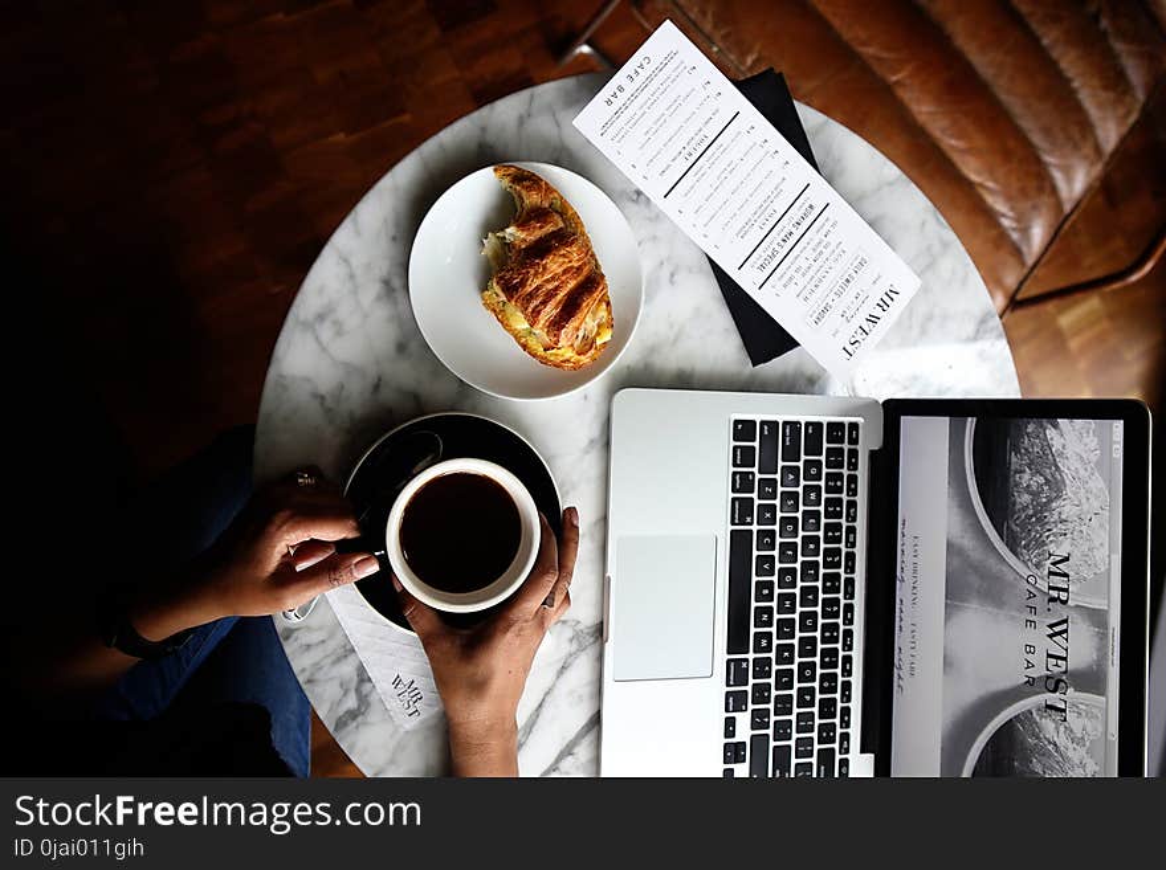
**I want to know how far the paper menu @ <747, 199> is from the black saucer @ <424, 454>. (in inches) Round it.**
12

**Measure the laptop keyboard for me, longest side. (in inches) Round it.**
11

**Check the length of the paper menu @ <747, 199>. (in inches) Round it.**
11

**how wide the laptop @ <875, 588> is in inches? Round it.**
11

